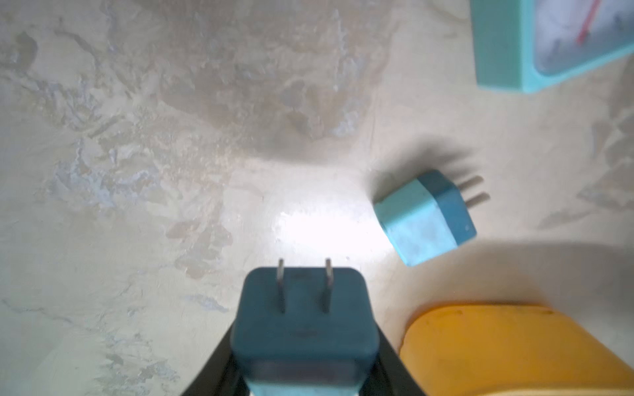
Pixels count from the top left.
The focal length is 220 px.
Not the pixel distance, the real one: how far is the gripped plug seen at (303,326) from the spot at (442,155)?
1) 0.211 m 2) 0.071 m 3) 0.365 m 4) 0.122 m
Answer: 4) 0.122 m
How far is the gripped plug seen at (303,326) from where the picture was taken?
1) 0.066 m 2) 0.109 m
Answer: 1) 0.066 m
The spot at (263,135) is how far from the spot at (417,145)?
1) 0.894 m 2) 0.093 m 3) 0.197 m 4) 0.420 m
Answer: 2) 0.093 m
